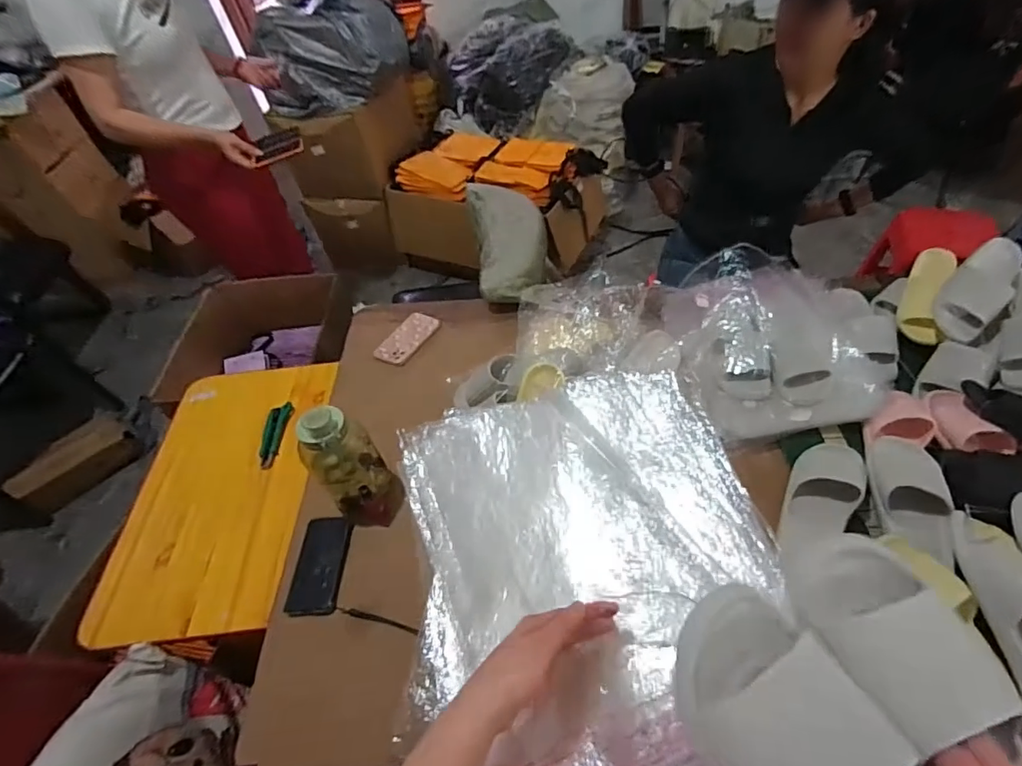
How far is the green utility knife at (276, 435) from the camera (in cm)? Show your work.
Opposite edges: (288, 401), (262, 469)
Actual size across the line of sight ≈ 14.7 cm
Size in the image = √((288 − 262)² + (469 − 401)²) = 73 px
Focal length ≈ 500 px
Depth = focal length × actual size / size in the image = 500 × 14.7 / 73 = 100.7 cm
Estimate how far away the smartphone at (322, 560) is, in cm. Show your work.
Opposite edges: (329, 517), (308, 616)
Actual size across the line of sight ≈ 16.9 cm
Size in the image = √((329 − 308)² + (616 − 517)²) = 101 px
Depth = focal length × actual size / size in the image = 500 × 16.9 / 101 = 83.7 cm
